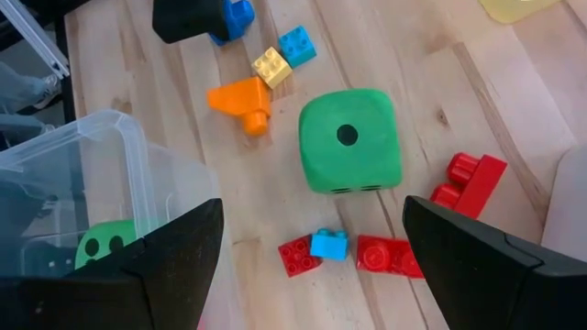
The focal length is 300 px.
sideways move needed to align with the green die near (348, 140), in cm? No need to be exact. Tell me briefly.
For the green die near (348, 140): 3 cm right.
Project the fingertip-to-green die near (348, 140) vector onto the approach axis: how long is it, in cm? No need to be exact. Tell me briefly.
That'd be 13 cm.
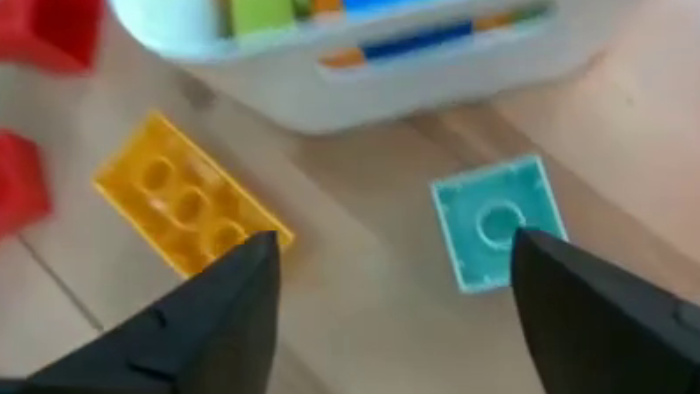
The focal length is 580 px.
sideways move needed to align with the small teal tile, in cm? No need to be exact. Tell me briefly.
For the small teal tile: 3 cm right.
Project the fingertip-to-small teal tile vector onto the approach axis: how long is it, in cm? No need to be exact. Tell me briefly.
That'd be 5 cm.
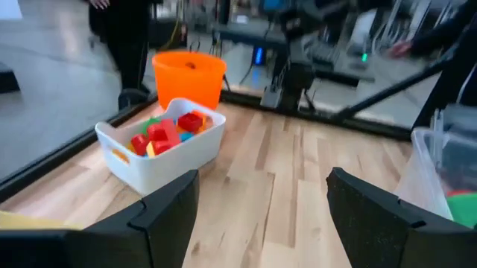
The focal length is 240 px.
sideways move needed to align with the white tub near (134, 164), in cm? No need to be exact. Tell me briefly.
For the white tub near (134, 164): 16 cm left.
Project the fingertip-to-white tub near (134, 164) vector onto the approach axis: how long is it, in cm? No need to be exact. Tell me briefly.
That'd be 21 cm.
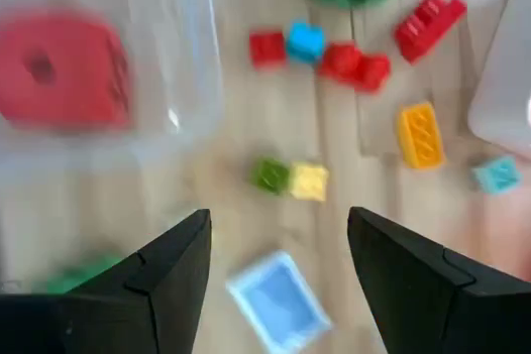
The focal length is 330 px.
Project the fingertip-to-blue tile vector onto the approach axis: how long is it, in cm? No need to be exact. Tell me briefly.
That'd be 16 cm.
